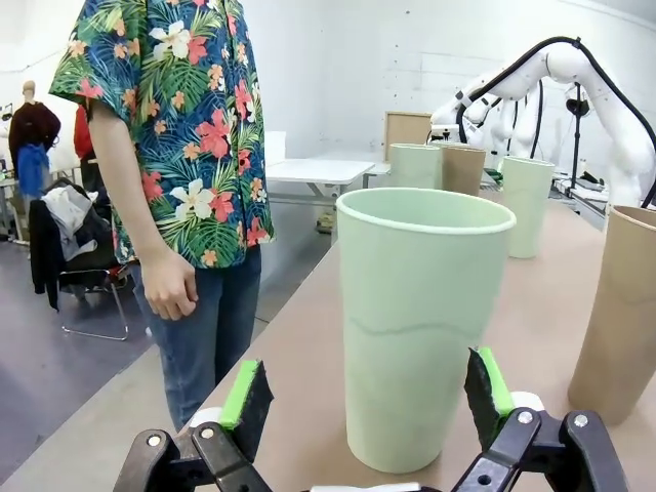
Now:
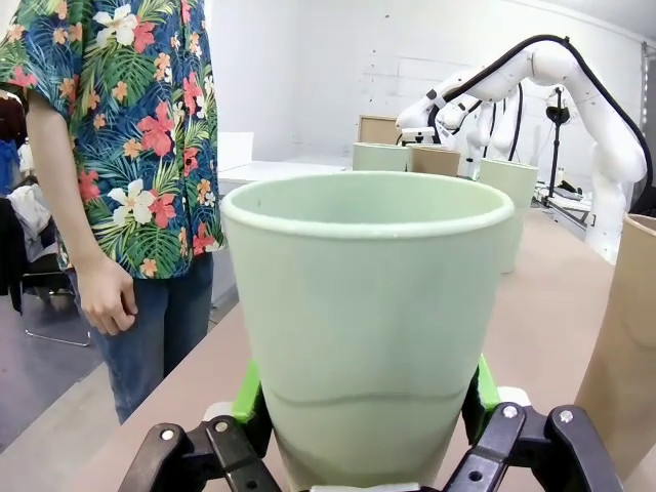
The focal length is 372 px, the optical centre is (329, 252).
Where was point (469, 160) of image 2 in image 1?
[494, 153]
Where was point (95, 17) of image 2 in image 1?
[151, 33]
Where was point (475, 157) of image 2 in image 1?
[499, 149]
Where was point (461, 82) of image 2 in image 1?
[484, 83]
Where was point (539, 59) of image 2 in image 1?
[553, 61]
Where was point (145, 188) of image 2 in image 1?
[204, 186]
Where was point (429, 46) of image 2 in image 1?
[451, 41]
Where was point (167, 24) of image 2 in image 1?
[217, 37]
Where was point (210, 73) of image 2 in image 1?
[256, 80]
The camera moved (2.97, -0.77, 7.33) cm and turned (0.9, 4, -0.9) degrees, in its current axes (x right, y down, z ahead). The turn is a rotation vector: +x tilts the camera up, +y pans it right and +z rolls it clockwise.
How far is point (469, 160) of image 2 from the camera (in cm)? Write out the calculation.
In image 1: (494, 153)
Lens distortion: too large to triangulate
Depth ≈ 280.4 cm
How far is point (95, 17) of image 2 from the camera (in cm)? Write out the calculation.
In image 1: (151, 33)
Lens distortion: too large to triangulate
Depth ≈ 38.5 cm
